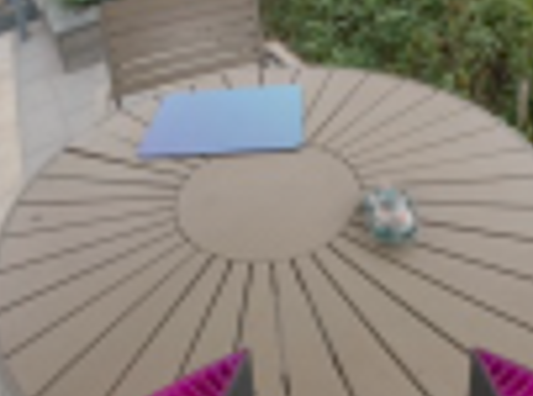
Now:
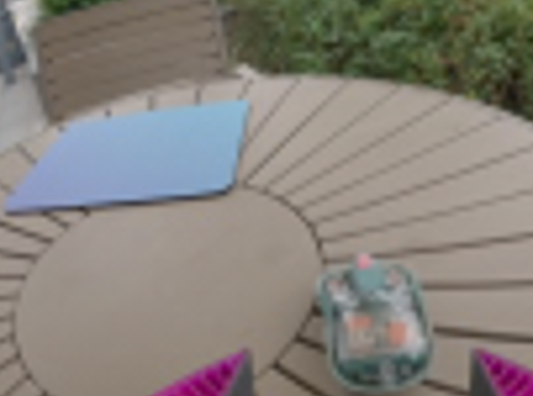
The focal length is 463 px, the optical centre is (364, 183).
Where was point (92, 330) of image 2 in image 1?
[234, 222]
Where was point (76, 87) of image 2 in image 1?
[136, 57]
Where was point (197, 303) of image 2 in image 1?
[295, 207]
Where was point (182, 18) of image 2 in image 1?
[225, 3]
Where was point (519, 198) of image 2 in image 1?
[471, 160]
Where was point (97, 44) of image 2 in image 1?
[154, 22]
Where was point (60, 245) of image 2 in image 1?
[194, 178]
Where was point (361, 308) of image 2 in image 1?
[383, 207]
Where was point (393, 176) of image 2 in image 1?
[398, 143]
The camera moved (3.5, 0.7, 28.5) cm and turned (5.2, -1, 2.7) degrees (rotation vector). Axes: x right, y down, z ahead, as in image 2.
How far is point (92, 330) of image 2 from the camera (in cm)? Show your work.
Match in image 1: (234, 222)
Lens distortion: too large to triangulate
Depth by eye ≈ 25.7 cm
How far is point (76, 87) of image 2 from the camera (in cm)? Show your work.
Match in image 1: (136, 57)
Lens distortion: too large to triangulate
Depth by eye ≈ 91.6 cm
